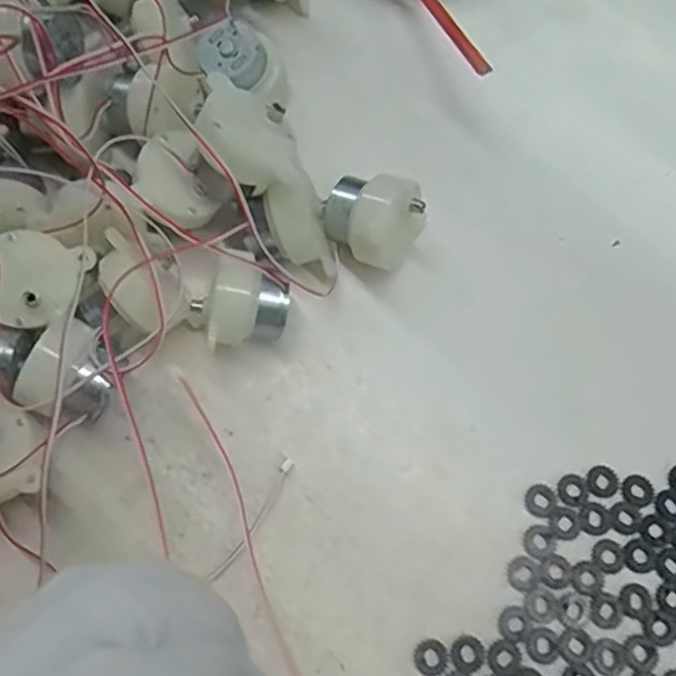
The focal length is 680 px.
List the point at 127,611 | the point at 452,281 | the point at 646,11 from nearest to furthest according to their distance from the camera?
the point at 127,611 < the point at 452,281 < the point at 646,11

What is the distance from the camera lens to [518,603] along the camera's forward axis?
8.45 inches

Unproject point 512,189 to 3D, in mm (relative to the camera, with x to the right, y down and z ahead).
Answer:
(68, -58, 265)

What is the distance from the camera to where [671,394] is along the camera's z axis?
0.238 meters

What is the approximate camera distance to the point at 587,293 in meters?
0.252

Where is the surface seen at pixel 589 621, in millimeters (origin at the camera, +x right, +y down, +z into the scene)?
(79, 89, 212)

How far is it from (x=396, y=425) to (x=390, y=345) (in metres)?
0.030

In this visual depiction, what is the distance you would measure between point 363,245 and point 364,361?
4.2 centimetres

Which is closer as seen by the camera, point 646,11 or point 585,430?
point 585,430

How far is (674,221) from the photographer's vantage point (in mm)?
263

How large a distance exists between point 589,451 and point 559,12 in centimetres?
19.2

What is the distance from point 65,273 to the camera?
22.6 cm

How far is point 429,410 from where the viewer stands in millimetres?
237

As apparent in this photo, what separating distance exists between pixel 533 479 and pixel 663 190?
0.422 feet

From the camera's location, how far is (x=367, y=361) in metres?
0.242

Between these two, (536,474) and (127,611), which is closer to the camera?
(127,611)

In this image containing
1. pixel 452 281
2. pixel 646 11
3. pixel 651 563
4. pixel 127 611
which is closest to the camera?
pixel 127 611

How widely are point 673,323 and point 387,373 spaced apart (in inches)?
4.24

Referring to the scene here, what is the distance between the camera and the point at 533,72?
283 millimetres

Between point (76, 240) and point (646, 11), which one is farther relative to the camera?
point (646, 11)

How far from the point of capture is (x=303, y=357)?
24.1 cm

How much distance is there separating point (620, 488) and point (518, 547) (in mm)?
40

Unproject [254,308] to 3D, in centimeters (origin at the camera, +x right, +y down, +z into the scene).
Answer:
(-2.7, -1.0, 22.1)
